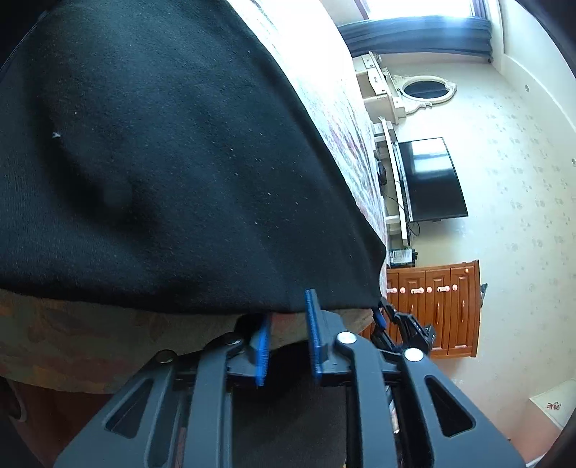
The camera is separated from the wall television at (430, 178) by 153.5cm.
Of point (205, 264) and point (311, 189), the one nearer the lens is point (205, 264).
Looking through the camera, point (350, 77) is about 70.6cm away.
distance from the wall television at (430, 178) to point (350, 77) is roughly 127.2cm
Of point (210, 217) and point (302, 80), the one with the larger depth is point (302, 80).
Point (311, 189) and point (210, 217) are 9.5cm apart.
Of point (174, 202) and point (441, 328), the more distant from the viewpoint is point (441, 328).
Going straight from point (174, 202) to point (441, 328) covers 162.7cm.
